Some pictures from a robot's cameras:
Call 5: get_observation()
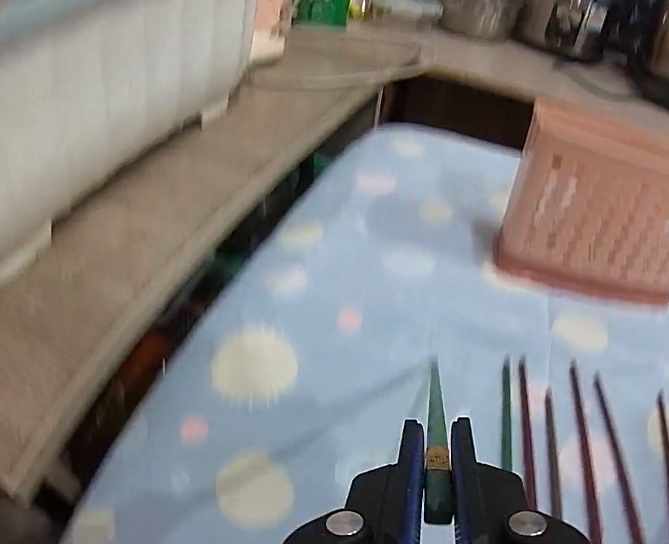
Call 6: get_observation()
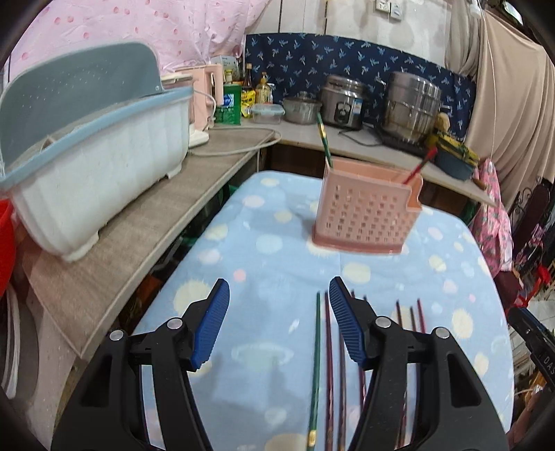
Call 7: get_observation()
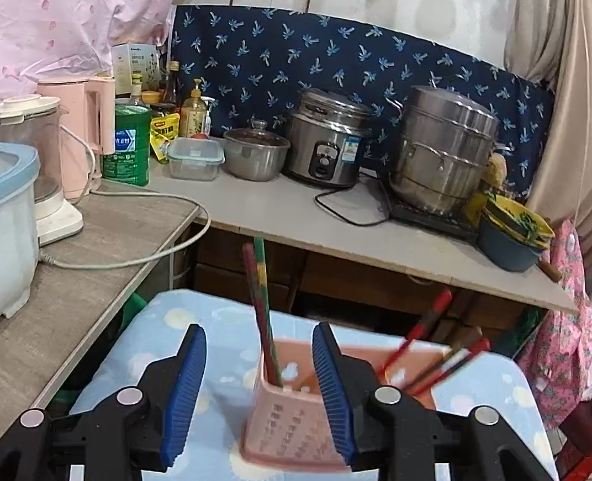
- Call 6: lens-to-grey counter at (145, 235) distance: 10.9 in
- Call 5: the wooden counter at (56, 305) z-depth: 10.7 in
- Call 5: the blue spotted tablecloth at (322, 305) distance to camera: 14.3 in
